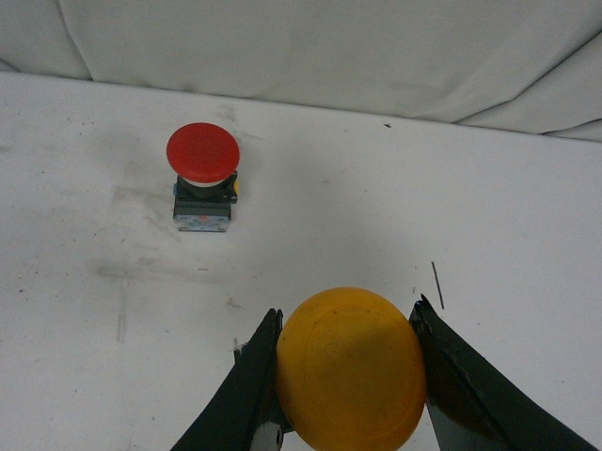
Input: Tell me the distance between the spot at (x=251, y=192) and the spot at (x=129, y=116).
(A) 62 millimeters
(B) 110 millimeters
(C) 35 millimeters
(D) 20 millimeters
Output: (B)
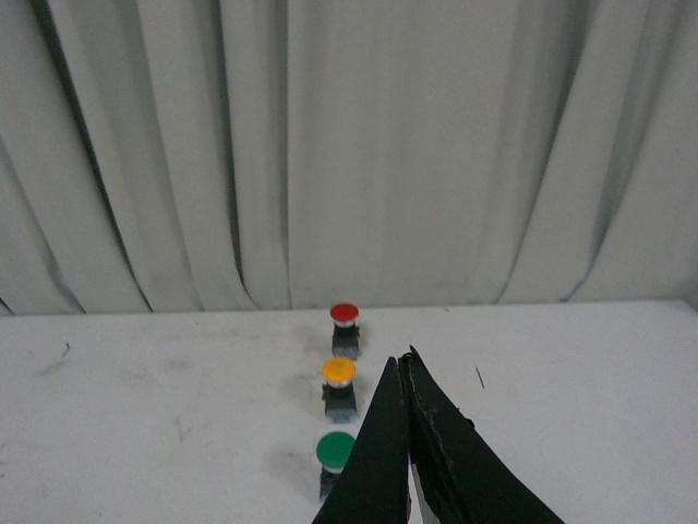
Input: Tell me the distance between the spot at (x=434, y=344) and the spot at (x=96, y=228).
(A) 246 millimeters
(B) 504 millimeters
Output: (B)
